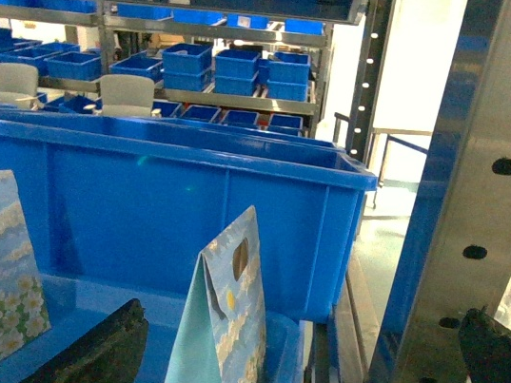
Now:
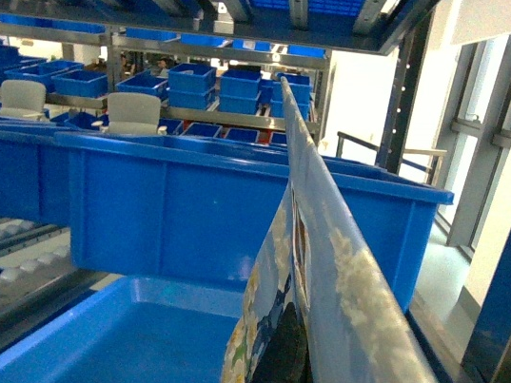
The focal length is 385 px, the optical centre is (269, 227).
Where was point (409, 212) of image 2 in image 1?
[324, 200]
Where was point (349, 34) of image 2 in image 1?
[314, 2]
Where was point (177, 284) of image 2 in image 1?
[70, 281]
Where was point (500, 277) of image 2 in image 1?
[396, 281]
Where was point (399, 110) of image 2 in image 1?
[366, 85]
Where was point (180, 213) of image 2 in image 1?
[69, 201]
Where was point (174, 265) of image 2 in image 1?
[69, 259]
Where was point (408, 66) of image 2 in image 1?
[375, 35]
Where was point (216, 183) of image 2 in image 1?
[104, 167]
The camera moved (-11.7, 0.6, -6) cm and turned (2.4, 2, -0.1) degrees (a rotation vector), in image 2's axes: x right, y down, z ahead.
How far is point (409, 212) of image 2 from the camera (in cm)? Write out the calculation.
Same point in image 1: (324, 200)
Lens distortion: small
Without the rotation = (324, 200) rotated by (-2.4, -2, 0.1) degrees = (310, 216)
Disparity in x = 310 - 409 = -99 px
Pixels from centre = 310 - 269 = 41 px
Depth = (focal length * move right - pixels from centre * move ahead) / disparity = (385 * (-11.7) - 41 * (-6)) / (-99) = (-4504.5 - (-246)) / (-99) = -4258.5 / (-99) = 43.0 cm
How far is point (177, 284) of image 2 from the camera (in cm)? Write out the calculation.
Same point in image 1: (70, 281)
Lens distortion: small
Without the rotation = (70, 281) rotated by (-2.4, -2, 0.1) degrees = (51, 298)
Disparity in x = 51 - 177 = -126 px
Pixels from centre = 51 - 269 = -218 px
Depth = (focal length * move right - pixels from centre * move ahead) / disparity = (385 * (-11.7) - (-218) * (-6)) / (-126) = (-4504.5 - 1308) / (-126) = -5812.5 / (-126) = 46.1 cm
